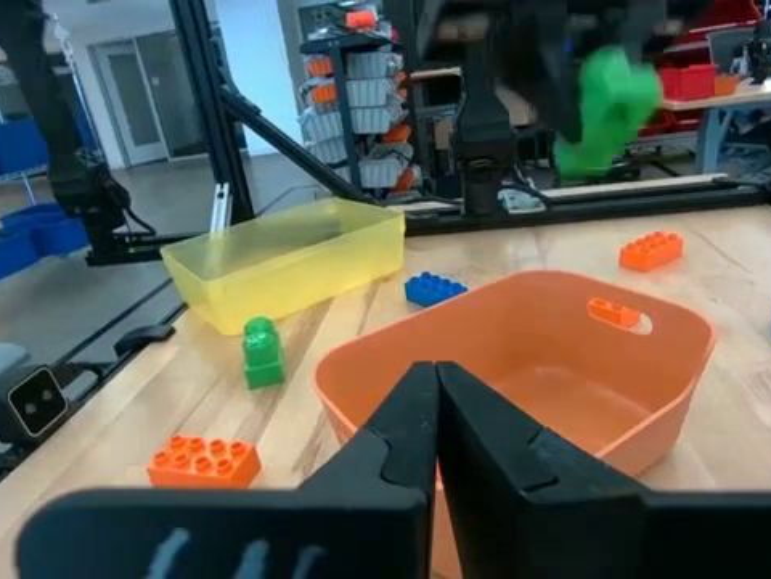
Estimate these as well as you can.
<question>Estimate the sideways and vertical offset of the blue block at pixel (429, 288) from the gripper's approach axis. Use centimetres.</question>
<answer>right by 3.6; down by 12.5</answer>
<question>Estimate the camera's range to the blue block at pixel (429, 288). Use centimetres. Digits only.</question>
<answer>52.1</answer>
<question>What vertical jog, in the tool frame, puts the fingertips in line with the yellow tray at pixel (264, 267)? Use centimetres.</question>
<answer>down by 10.6</answer>
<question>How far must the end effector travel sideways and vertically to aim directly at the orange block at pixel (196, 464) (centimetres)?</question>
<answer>left by 12.9; down by 16.1</answer>
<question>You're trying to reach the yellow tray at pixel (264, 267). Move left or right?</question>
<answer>left</answer>
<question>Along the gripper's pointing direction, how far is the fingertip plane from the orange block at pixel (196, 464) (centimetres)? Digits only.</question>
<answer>17.1</answer>
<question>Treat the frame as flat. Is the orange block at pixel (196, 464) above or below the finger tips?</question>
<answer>Below.</answer>
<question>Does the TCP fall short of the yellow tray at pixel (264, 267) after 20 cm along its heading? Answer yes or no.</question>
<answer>Yes.</answer>
